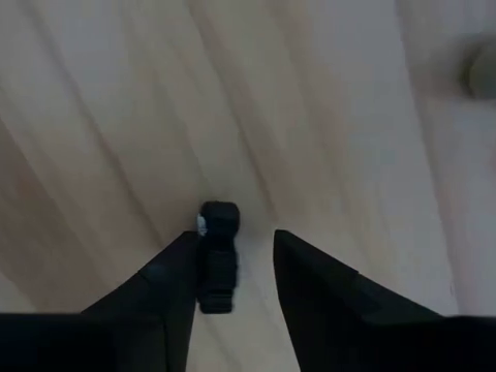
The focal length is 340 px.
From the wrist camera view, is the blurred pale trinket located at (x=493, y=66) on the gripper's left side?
no
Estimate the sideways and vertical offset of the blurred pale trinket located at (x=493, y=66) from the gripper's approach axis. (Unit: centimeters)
7.8 centimeters right, 5.5 centimeters up.
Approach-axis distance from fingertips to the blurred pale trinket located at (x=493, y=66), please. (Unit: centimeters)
About 1.2 centimeters.
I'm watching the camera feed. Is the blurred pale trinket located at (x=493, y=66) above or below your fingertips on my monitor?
Above.
